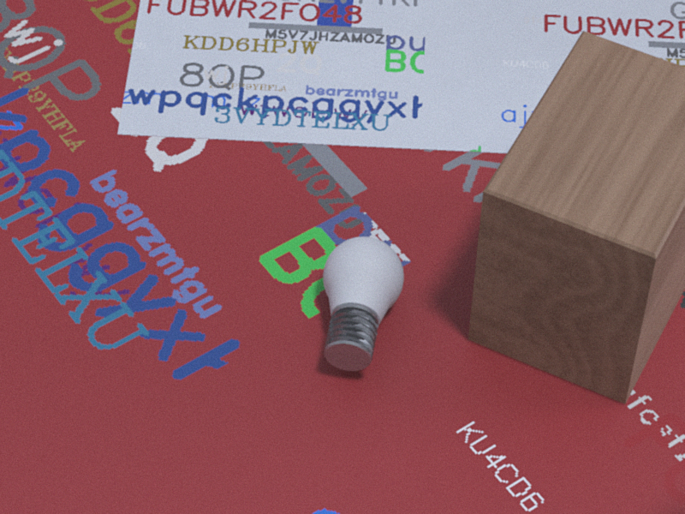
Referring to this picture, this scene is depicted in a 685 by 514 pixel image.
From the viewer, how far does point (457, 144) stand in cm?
62.3

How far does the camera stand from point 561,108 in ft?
1.78

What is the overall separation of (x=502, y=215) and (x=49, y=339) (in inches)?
5.48

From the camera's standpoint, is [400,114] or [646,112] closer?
[646,112]

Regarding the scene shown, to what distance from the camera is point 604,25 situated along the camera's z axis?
25.87 inches

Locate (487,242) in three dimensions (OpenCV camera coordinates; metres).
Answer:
(0.039, -0.004, 0.539)

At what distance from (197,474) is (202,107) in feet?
0.45

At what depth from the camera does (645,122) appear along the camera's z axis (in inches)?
21.25

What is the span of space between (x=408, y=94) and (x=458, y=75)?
0.060 ft

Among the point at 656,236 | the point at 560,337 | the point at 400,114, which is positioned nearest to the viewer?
the point at 656,236

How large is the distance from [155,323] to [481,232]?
4.08 inches

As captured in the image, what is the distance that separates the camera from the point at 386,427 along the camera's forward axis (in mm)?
557

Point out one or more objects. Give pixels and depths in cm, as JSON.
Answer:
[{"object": "bulb", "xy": [359, 298], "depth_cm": 56.1}]

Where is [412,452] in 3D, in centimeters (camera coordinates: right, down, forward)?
(1.9, 5.4, 55.2)

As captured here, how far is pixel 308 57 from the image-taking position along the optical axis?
646mm

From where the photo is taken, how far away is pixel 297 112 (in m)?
0.63

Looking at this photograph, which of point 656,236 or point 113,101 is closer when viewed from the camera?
point 656,236

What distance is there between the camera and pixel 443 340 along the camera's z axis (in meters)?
0.58
